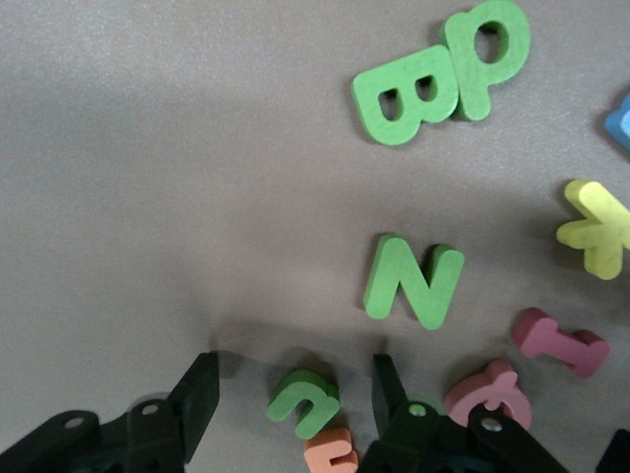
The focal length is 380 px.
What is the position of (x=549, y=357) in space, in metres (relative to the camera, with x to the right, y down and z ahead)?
(0.093, 0.047, 0.152)

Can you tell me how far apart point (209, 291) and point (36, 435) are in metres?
0.065

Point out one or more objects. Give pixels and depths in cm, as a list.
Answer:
- orange letter (330, 454): 15.8 cm
- small green hooked letter (301, 396): 15.0 cm

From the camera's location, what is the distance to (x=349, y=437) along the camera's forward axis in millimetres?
159

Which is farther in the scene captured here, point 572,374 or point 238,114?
point 572,374

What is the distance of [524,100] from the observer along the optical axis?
0.126m

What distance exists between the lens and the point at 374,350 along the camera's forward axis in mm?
153

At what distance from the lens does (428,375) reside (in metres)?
0.156

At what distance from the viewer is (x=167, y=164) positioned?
134mm

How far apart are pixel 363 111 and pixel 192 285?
0.292 ft

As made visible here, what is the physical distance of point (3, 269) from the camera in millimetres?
145

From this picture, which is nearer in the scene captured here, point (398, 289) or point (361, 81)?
point (361, 81)

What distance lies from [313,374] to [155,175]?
9.7 centimetres

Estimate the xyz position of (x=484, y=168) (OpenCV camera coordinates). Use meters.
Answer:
(0.058, -0.025, 0.133)

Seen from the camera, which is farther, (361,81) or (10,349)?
(10,349)

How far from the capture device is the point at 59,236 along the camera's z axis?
0.464 feet

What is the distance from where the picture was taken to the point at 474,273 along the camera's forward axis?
0.470 ft

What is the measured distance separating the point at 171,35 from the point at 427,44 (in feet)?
0.272
